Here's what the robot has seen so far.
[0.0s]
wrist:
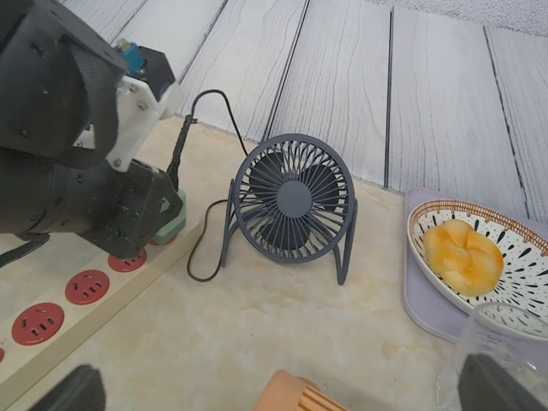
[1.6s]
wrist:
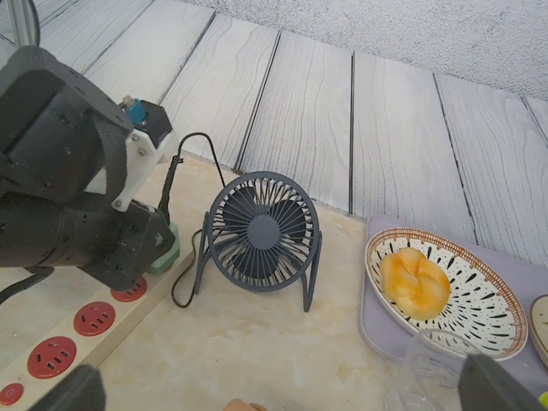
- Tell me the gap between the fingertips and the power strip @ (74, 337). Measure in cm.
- 31.0 centimeters
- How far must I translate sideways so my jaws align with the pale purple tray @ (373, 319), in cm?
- Right by 12.7 centimeters
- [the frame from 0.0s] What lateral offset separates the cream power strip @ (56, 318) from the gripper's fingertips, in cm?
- Left by 17.9 centimeters
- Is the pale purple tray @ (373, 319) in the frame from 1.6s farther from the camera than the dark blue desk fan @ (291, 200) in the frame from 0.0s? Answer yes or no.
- Yes
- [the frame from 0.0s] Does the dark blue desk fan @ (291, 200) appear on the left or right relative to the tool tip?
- Right
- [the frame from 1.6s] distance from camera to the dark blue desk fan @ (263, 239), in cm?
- 38.3 centimeters
